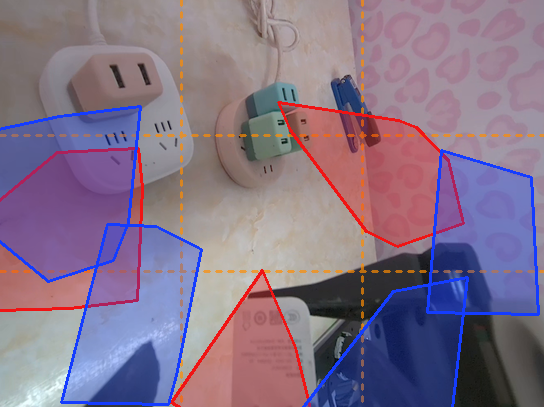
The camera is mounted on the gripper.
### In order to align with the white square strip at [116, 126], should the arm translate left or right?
Left.

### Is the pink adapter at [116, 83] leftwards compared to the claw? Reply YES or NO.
YES.

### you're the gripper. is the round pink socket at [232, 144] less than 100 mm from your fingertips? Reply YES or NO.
NO.

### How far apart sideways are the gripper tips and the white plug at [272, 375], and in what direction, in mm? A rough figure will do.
7 mm to the right.

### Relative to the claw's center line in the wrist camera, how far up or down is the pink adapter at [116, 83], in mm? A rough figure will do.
74 mm up.

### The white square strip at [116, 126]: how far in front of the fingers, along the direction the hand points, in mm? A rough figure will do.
146 mm.

